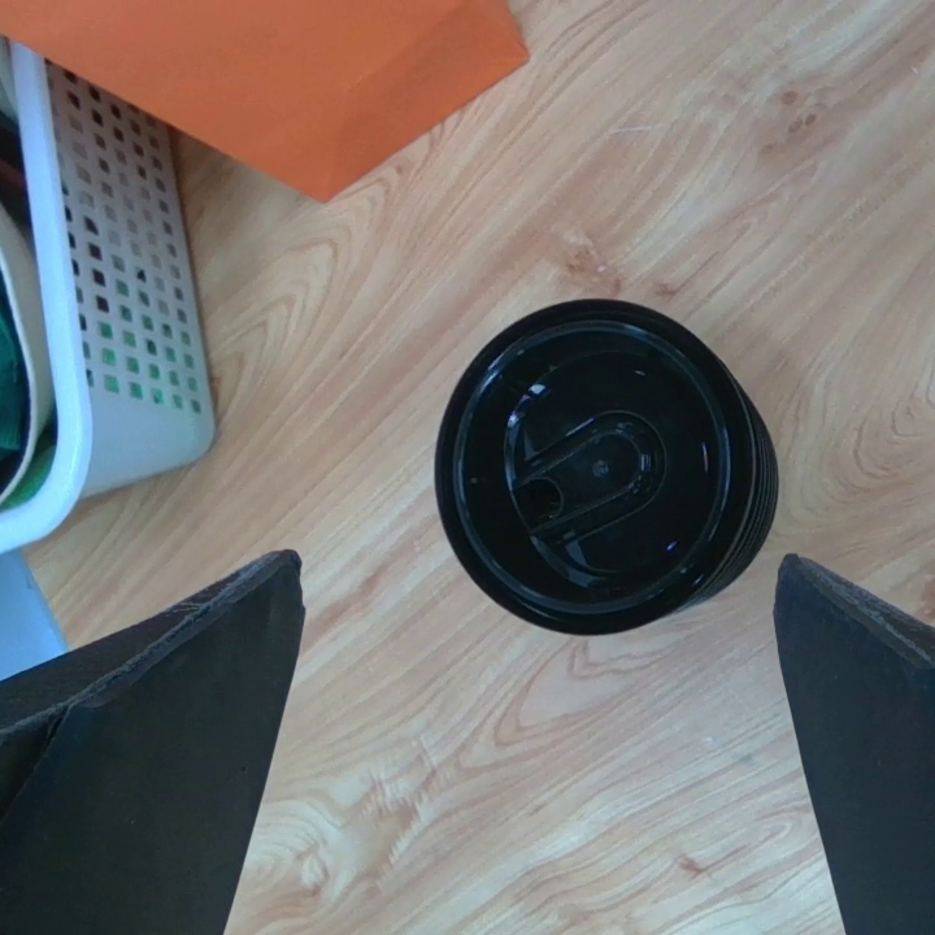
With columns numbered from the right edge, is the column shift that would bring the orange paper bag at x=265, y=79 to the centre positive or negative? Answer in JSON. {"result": "negative"}
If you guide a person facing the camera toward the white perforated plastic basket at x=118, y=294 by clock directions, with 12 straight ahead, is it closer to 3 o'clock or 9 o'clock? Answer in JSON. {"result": "3 o'clock"}
